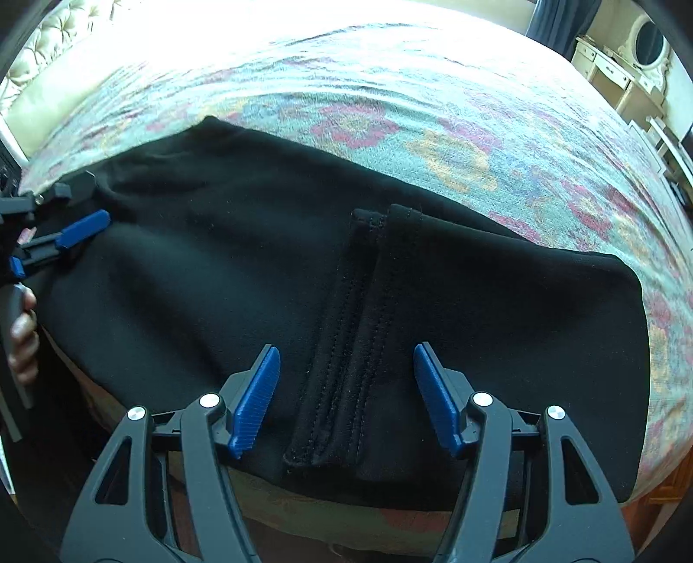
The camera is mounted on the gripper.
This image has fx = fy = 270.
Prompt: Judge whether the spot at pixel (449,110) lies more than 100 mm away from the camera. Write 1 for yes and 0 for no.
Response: 1

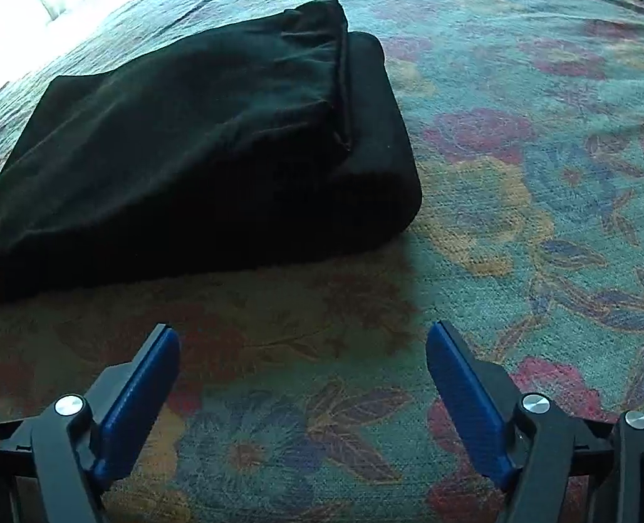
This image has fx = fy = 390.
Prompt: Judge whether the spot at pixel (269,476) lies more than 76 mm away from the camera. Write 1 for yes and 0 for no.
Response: 1

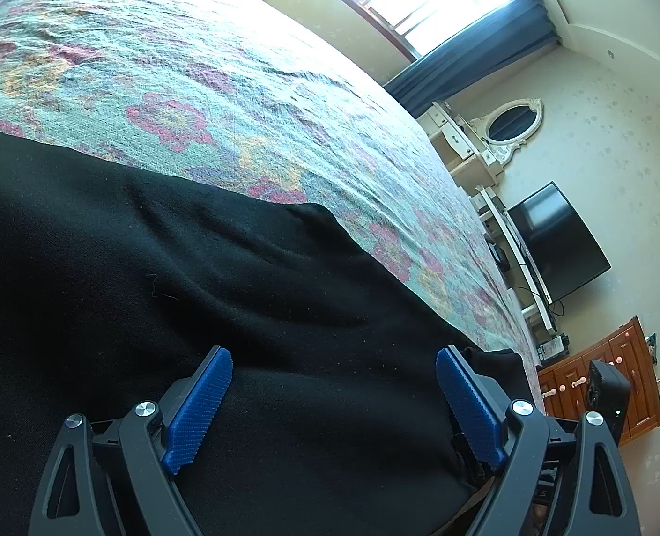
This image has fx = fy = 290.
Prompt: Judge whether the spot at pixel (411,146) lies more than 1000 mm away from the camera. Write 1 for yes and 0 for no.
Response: 0

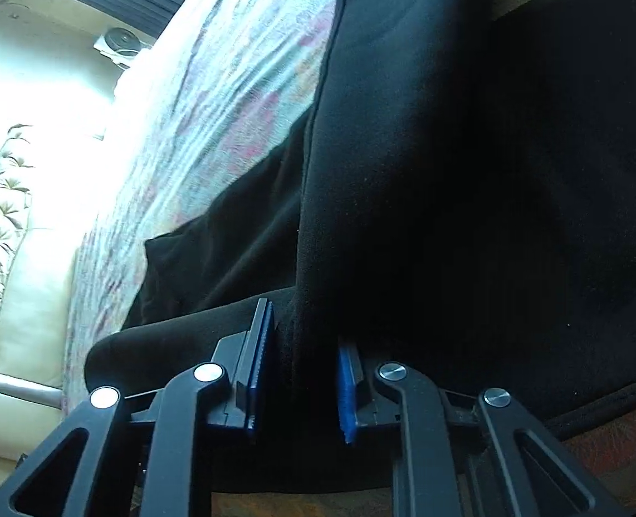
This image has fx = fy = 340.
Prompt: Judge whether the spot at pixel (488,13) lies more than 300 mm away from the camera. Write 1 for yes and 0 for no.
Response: 0

